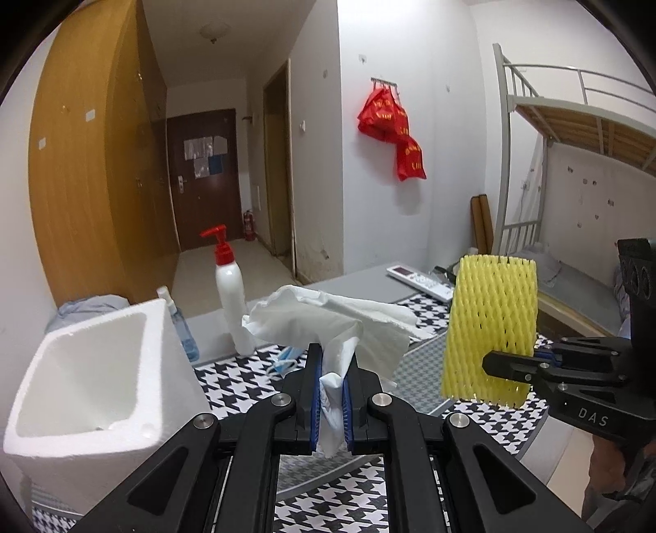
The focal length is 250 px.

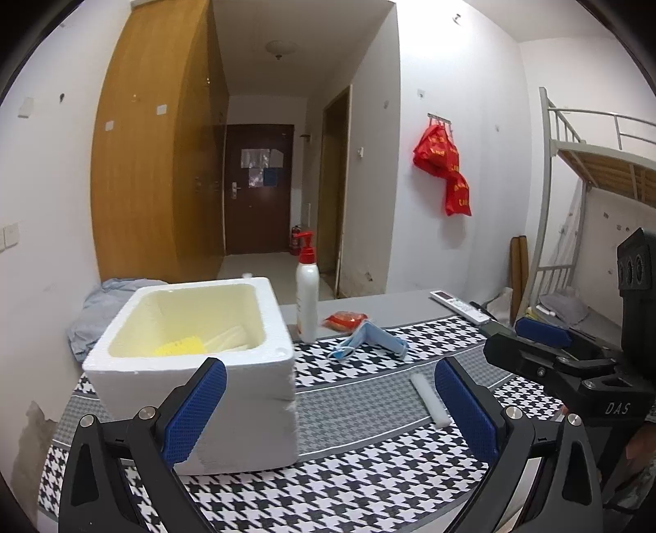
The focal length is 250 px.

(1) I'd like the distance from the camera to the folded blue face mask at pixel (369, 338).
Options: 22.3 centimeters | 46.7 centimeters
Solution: 46.7 centimeters
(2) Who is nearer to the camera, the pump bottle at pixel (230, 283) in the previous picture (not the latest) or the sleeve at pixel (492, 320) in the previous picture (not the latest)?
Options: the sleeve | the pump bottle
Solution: the sleeve
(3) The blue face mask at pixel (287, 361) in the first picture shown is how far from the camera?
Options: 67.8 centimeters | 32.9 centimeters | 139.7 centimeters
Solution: 32.9 centimeters
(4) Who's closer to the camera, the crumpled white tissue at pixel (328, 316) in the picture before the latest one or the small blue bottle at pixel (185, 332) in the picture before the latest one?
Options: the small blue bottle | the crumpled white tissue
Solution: the crumpled white tissue
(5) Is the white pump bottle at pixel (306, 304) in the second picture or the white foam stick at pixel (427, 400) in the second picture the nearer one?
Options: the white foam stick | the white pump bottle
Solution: the white foam stick
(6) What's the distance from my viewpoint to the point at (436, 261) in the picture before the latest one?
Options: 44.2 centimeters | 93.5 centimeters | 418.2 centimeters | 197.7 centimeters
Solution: 197.7 centimeters
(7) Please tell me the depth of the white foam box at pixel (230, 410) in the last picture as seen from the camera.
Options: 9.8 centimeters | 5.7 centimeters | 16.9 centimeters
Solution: 16.9 centimeters
